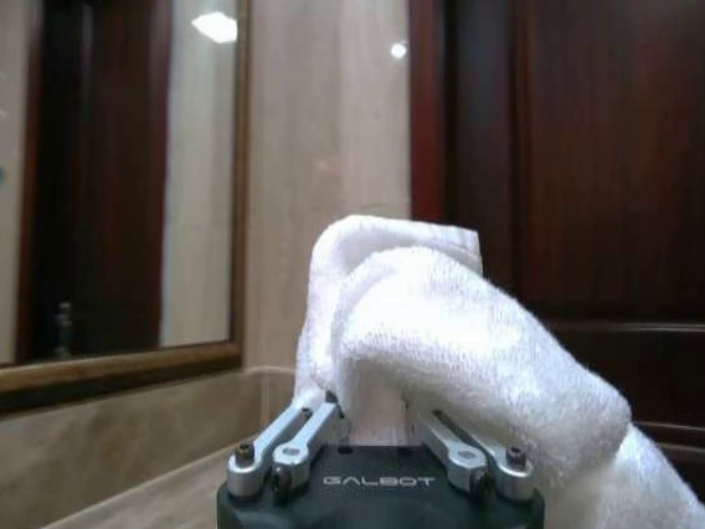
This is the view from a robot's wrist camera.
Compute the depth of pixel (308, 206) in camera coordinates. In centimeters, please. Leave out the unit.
97.4
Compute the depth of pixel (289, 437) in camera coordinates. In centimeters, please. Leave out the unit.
15.1
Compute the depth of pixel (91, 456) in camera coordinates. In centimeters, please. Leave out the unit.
59.6
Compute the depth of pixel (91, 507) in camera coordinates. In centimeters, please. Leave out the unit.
59.1
